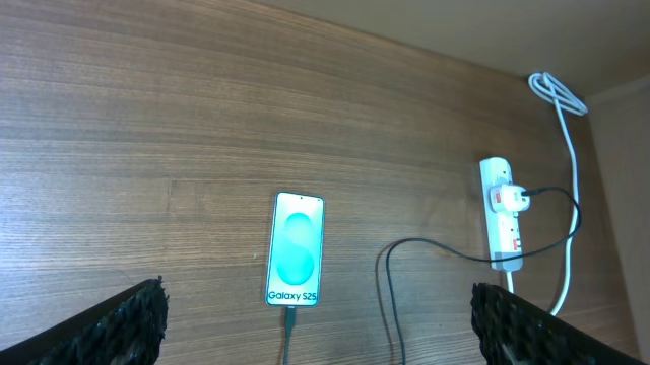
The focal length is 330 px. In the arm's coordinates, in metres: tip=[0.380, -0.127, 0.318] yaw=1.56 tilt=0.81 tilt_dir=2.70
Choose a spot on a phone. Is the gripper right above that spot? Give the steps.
Phone: pixel (299, 213)
Where the gripper would land: (210, 276)
Gap right in the image ≈ 0.107 m
Gap up in the image ≈ 0.083 m
Image right, in the arm's axes = (cos(yaw), sin(yaw)) = (cos(1.56), sin(1.56)) = (0.011, 1.000)
Image up, in the arm's axes = (-sin(yaw), cos(yaw)) = (-1.000, 0.011)
Move = gap right × image right + gap up × image up = 0.107 × (0.011, 1.000) + 0.083 × (-1.000, 0.011) = (-0.082, 0.108) m
Goal = tip + move = (0.380, -0.127) + (-0.082, 0.108) = (0.298, -0.019) m
Distance to move = √((-0.082)² + 0.108²) = 0.136 m
Lined up (within 0.02 m)? 0.136 ≥ 0.02, so no
